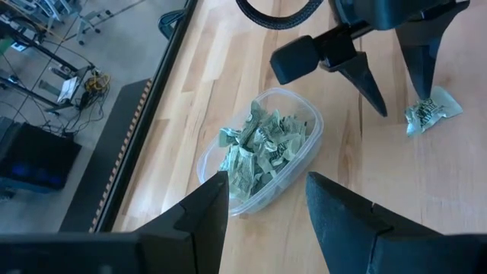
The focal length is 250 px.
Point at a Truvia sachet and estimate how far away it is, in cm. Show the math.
Location: (438, 106)
Opposite edges: (407, 120), (452, 98)
Apparent size = sqrt((452 - 407)**2 + (120 - 98)**2) = 50 px
True size ~ 4.4 cm
Distance = focal length * true size / apparent size = 250 * 4.4 / 50 = 22.0 cm
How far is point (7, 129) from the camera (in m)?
2.005
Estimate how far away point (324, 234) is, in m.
0.087
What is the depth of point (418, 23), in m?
0.190
